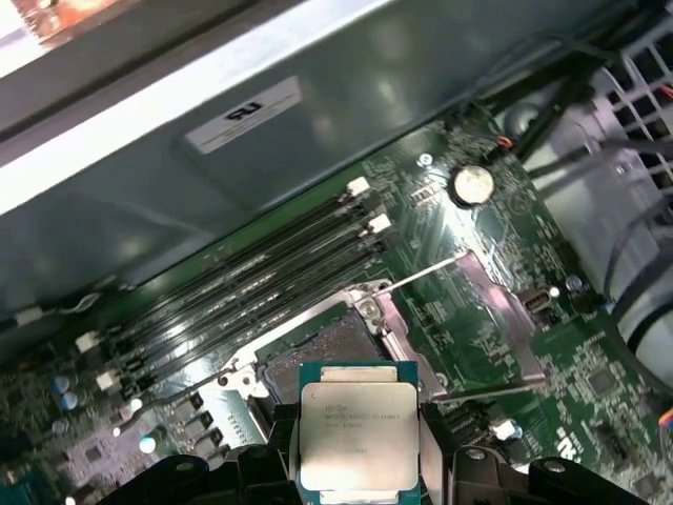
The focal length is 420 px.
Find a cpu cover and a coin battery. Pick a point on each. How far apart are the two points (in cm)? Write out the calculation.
Cpu cover: pixel (505, 309), depth ≈ 21.5 cm
Coin battery: pixel (472, 184), depth ≈ 21.1 cm
Gap across the image ≈ 6.6 cm
Depth gap = 21.5 - 21.1 = 0.4 cm
Distance = √(gap across the image² + depth gap²) = √(6.6² + 0.4²) = 6.6 cm
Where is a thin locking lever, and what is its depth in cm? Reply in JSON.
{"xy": [423, 271], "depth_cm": 21.5}
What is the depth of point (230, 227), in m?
0.206
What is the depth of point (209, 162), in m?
0.120
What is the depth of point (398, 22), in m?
0.103
